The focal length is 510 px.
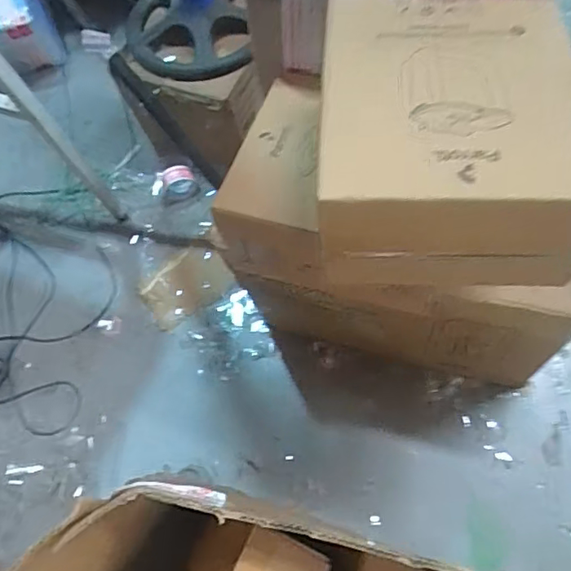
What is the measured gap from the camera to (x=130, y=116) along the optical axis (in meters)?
1.534

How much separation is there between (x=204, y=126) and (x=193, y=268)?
422 mm

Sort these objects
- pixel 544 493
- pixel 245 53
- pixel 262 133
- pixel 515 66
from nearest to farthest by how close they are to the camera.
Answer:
pixel 515 66 < pixel 262 133 < pixel 544 493 < pixel 245 53

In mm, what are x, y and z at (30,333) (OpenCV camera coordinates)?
(-631, 112, 1372)

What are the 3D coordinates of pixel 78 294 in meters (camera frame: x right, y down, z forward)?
(-0.531, 0.018, 1.399)

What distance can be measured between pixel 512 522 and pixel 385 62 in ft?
3.107

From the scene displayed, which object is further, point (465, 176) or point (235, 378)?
point (235, 378)

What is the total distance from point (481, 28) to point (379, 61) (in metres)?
0.122

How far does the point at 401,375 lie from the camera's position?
3.746ft

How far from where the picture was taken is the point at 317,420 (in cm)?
117.8

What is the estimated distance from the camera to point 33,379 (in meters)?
1.322

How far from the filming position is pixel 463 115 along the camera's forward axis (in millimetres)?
470

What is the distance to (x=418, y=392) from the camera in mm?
1127

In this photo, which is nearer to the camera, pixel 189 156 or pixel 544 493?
pixel 544 493

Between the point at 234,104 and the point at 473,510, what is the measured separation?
111.0 cm

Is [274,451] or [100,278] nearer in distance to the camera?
[274,451]

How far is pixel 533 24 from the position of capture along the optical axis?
0.502m

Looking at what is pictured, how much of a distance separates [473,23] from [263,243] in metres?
0.374

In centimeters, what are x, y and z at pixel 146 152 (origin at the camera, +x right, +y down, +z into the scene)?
(-40.7, -39.5, 152.2)

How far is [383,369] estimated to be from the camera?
1.155 m

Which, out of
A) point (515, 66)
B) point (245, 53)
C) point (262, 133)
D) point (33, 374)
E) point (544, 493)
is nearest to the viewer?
point (515, 66)

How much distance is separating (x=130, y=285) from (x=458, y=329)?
880 mm

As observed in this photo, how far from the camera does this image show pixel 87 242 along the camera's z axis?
1461mm
